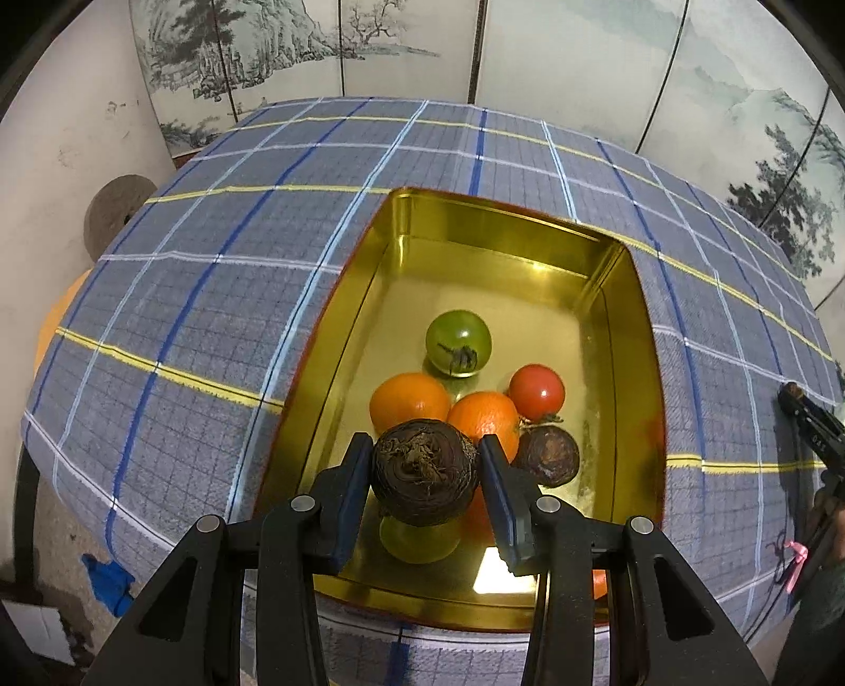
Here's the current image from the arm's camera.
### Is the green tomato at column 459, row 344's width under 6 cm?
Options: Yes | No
Yes

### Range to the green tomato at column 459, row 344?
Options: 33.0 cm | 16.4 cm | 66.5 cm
16.4 cm

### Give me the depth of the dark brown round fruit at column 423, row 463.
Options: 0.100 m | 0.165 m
0.100 m

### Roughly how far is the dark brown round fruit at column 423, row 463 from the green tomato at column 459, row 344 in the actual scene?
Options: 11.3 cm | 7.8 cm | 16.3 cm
7.8 cm

